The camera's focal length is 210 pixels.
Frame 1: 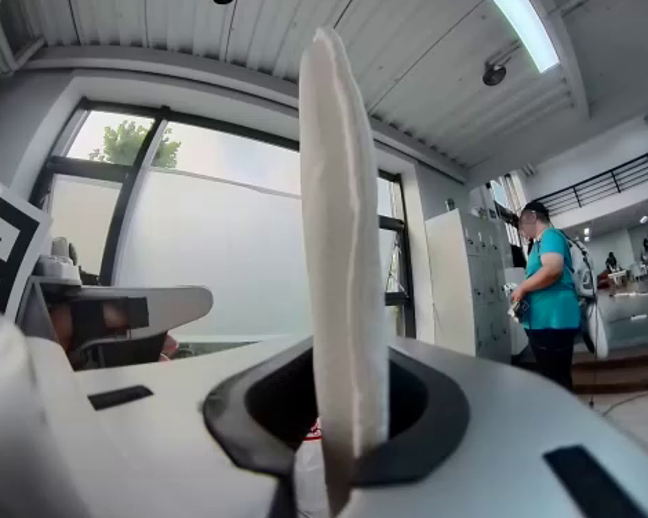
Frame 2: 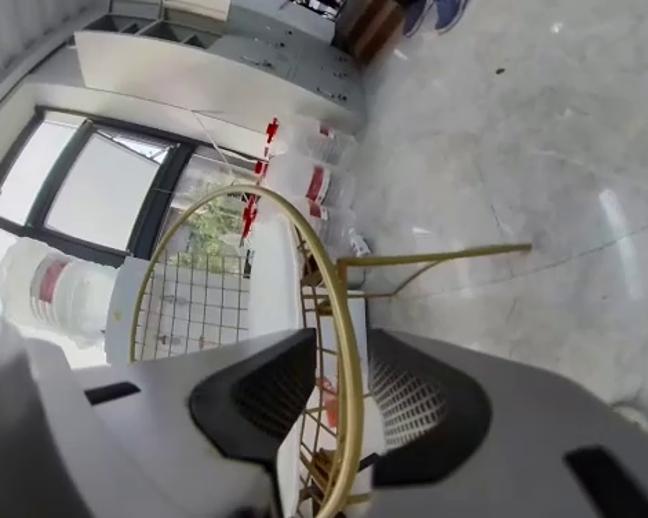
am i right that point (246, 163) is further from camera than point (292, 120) Yes
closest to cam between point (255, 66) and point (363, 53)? Point (255, 66)
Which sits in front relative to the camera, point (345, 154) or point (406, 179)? Point (406, 179)
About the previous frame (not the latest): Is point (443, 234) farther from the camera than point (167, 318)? Yes
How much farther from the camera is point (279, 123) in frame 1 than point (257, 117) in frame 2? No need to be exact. 0.4 m
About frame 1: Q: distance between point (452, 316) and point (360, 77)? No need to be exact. Roughly 2.0 m
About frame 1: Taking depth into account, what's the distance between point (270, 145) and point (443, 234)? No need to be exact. Roughly 1.6 m
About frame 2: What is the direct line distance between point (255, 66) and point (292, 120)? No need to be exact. Roughly 0.3 m
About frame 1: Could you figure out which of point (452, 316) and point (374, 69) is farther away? Point (452, 316)
